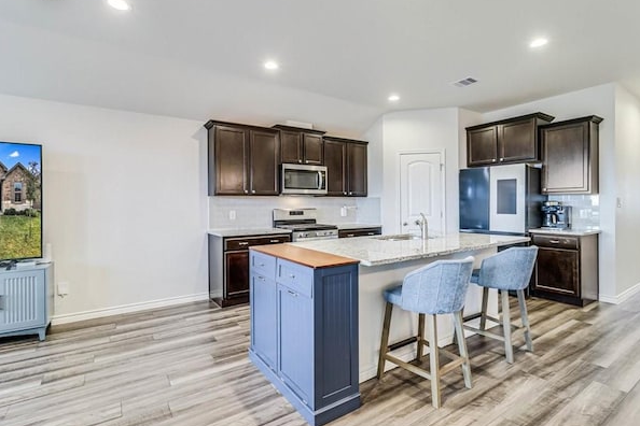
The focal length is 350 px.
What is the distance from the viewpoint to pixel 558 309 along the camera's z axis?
161 inches

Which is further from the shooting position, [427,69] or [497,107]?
[497,107]

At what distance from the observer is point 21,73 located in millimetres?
3347

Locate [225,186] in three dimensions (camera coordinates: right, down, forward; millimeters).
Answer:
(-1221, -342, 4533)

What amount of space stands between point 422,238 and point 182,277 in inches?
123

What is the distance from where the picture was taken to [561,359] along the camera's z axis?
2.78 meters

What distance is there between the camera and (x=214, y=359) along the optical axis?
114 inches

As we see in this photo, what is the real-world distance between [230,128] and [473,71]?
3004 mm

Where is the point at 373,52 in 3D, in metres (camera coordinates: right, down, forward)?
(0.52, -1.56, 3.35)

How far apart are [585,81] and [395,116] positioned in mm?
2403

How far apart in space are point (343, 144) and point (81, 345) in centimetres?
424

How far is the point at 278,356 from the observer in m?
2.42

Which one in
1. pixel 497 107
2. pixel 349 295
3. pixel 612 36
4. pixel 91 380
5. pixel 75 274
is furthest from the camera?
pixel 497 107

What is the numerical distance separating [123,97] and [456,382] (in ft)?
14.2

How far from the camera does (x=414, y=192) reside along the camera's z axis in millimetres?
5364

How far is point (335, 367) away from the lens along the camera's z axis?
83.1 inches

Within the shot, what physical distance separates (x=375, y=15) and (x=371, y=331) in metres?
2.41

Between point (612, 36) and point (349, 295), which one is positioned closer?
point (349, 295)

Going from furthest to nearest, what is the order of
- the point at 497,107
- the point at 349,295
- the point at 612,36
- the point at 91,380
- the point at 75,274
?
the point at 497,107 → the point at 75,274 → the point at 612,36 → the point at 91,380 → the point at 349,295

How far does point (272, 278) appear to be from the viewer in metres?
2.49

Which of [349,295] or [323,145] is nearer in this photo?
[349,295]

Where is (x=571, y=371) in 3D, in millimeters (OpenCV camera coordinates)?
(1903, 1201, 2592)

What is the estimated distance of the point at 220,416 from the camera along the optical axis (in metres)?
2.13
